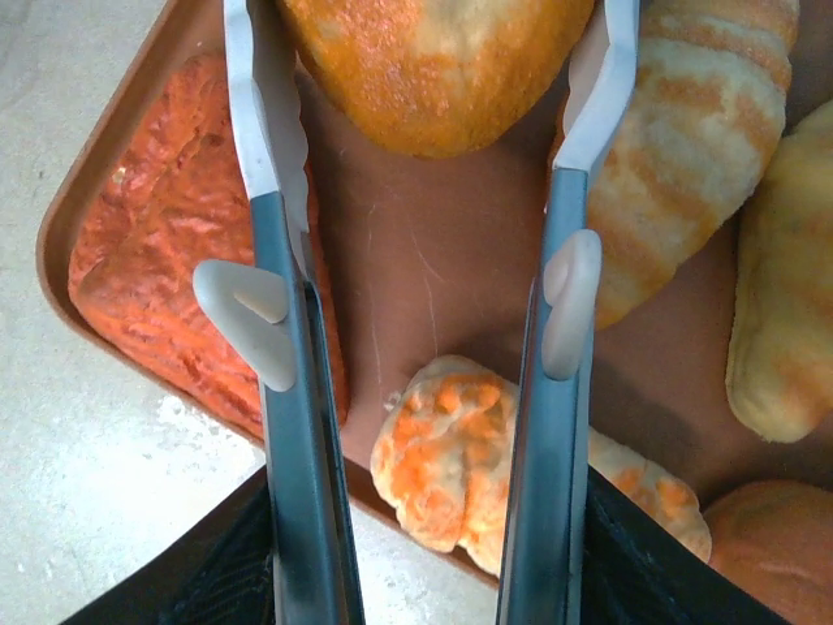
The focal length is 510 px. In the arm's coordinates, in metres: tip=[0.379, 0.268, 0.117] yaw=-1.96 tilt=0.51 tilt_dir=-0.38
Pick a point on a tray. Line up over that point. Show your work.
Tray: at (432, 241)
Spot straight below the gripper: (426, 423)
Offset right in the picture ≈ 0.002 m
Offset up in the picture ≈ 0.061 m
Picture right, in the arm's axes = (cos(yaw), sin(yaw)) = (cos(-1.96), sin(-1.96)) = (-0.379, -0.925)
Picture up, in the arm's axes = (-sin(yaw), cos(yaw)) = (0.925, -0.379)
Move = offset right · picture right + offset up · picture up = 0.002 · (-0.379, -0.925) + 0.061 · (0.925, -0.379) = (0.056, -0.025) m
Goal = tip + move = (0.379, 0.268) + (0.056, -0.025) = (0.435, 0.243) m
Length of the move = √(0.056² + (-0.025)²) = 0.061 m
Lined up already (within 0.02 m)? 0.061 ≥ 0.02, so no
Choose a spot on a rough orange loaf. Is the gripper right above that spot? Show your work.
Rough orange loaf: at (440, 461)
Spot straight below the gripper: (426, 423)
Offset right in the picture ≈ 0.004 m
Offset up in the picture ≈ -0.011 m
Picture right, in the arm's axes = (cos(yaw), sin(yaw)) = (cos(-1.96), sin(-1.96)) = (-0.379, -0.925)
Picture up, in the arm's axes = (-sin(yaw), cos(yaw)) = (0.925, -0.379)
Move = offset right · picture right + offset up · picture up = 0.004 · (-0.379, -0.925) + (-0.011) · (0.925, -0.379) = (-0.012, 0.000) m
Goal = tip + move = (0.379, 0.268) + (-0.012, 0.000) = (0.367, 0.268) m
Length of the move = √((-0.012)² + 0.000²) = 0.012 m
Lined up (within 0.02 m)? 0.012 < 0.02, so yes
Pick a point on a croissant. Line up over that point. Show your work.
Croissant: at (778, 367)
Spot straight below the gripper: (426, 423)
Offset right in the picture ≈ 0.119 m
Offset up in the picture ≈ 0.014 m
Picture right, in the arm's axes = (cos(yaw), sin(yaw)) = (cos(-1.96), sin(-1.96)) = (-0.379, -0.925)
Picture up, in the arm's axes = (-sin(yaw), cos(yaw)) = (0.925, -0.379)
Move = offset right · picture right + offset up · picture up = 0.119 · (-0.379, -0.925) + 0.014 · (0.925, -0.379) = (-0.032, -0.115) m
Goal = tip + move = (0.379, 0.268) + (-0.032, -0.115) = (0.347, 0.153) m
Length of the move = √((-0.032)² + (-0.115)²) = 0.119 m
Lined up already (within 0.02 m)? 0.119 ≥ 0.02, so no
